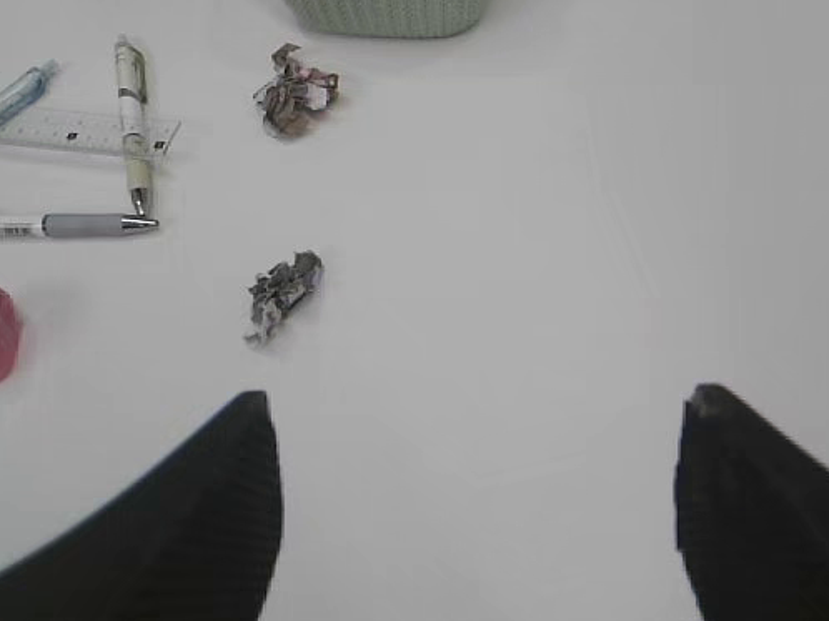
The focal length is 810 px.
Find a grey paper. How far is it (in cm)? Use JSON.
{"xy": [283, 292], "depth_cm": 38.5}
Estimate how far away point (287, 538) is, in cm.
33.4
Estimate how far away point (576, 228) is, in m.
0.423
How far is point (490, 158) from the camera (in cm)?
45.3
